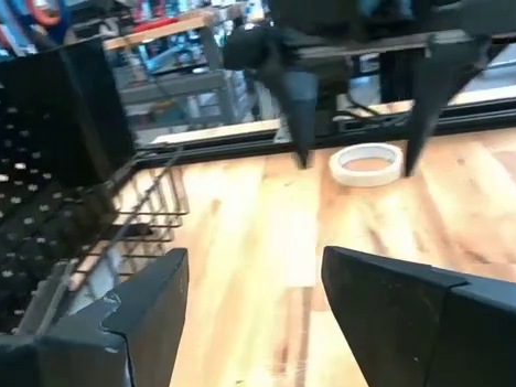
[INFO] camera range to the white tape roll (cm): 46.4
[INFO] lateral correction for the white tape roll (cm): right: 17.5
